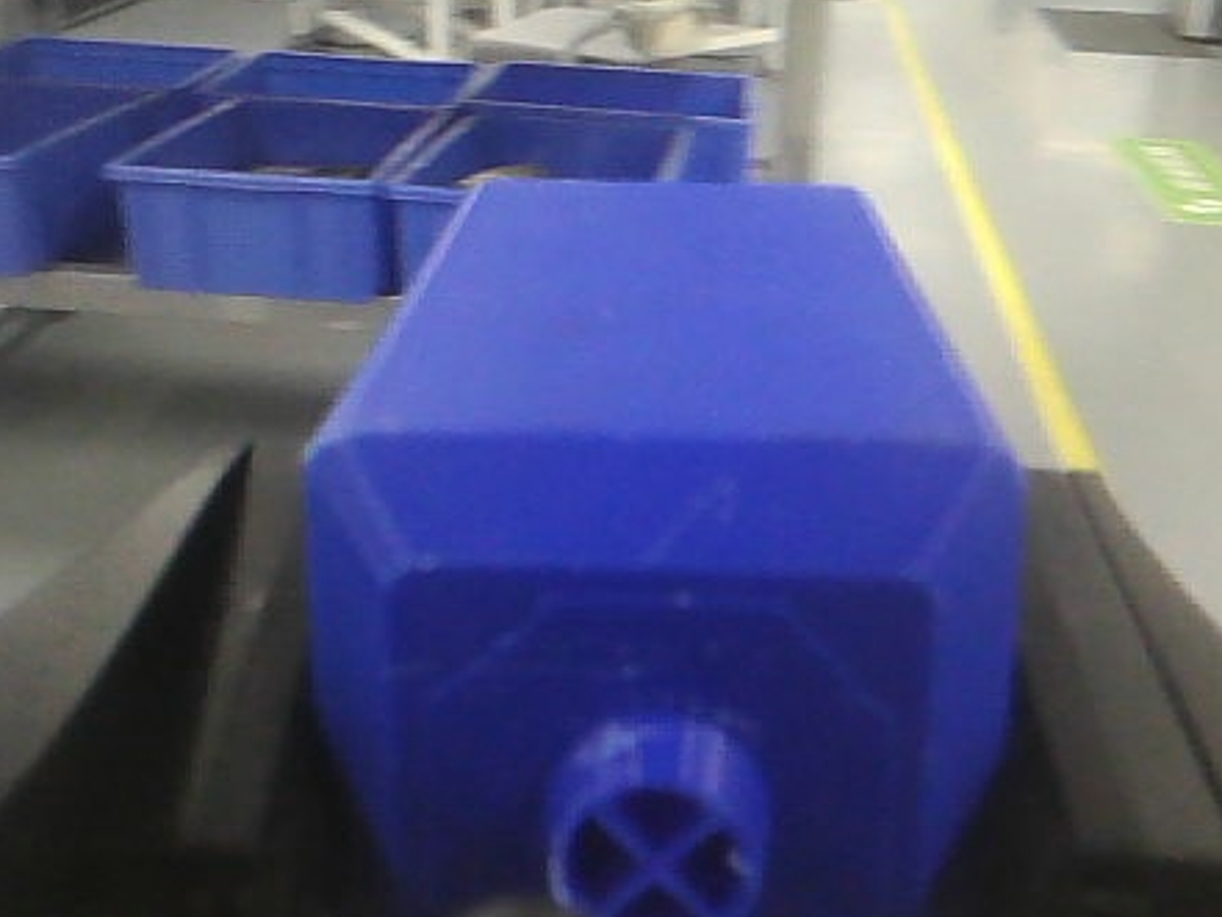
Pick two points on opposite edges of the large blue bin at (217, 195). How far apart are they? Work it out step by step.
Physical size ≈ 33.6 cm
Opposite edges: (119, 190), (382, 204)
Size in pixels = √((382 - 119)² + (204 - 190)²) = 263 px
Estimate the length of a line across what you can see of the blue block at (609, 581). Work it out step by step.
Physical size ≈ 4.3 cm
Opposite edges: (311, 581), (1018, 581)
Size in pixels = 1018 - 311 = 707 px
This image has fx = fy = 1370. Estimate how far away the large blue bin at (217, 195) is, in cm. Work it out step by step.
Depth = focal length × physical size / size in pixels = 1370 × 33.6 / 263 = 175.0 cm
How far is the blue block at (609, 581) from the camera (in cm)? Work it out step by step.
Depth = focal length × physical size / size in pixels = 1370 × 4.3 / 707 = 8.3 cm
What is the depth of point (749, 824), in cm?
7.7
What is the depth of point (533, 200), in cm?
13.5
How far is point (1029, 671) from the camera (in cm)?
8.6
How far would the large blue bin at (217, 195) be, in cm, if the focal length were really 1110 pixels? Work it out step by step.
Depth = focal length × physical size / size in pixels = 1110 × 33.6 / 263 = 141.8 cm
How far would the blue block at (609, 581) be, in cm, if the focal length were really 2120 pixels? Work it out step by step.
Depth = focal length × physical size / size in pixels = 2120 × 4.3 / 707 = 12.9 cm
